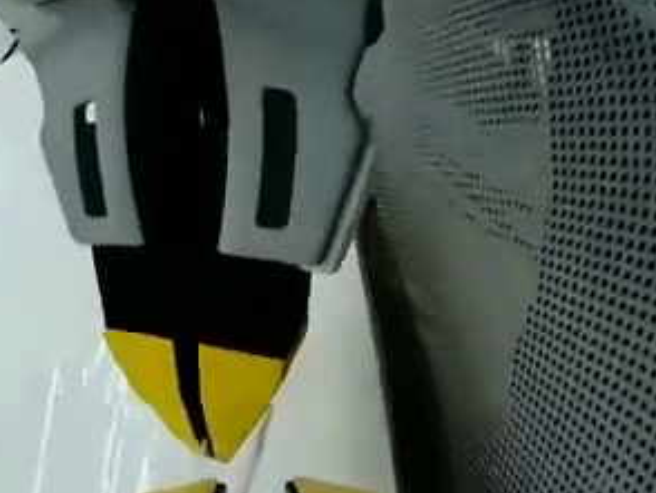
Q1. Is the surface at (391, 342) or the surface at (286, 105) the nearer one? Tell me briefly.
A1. Closer: the surface at (286, 105)

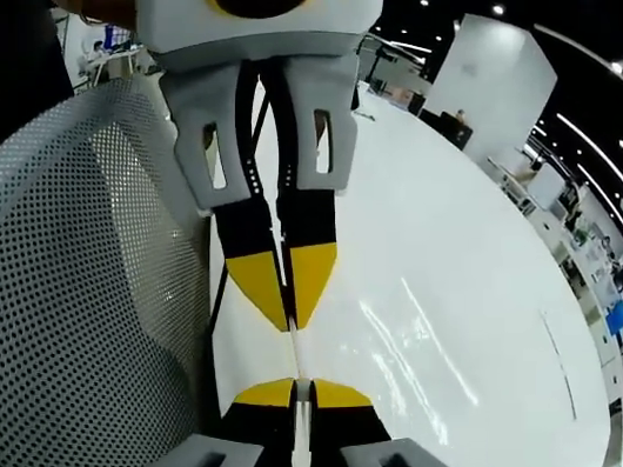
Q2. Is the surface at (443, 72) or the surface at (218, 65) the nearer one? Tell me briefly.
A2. Closer: the surface at (218, 65)

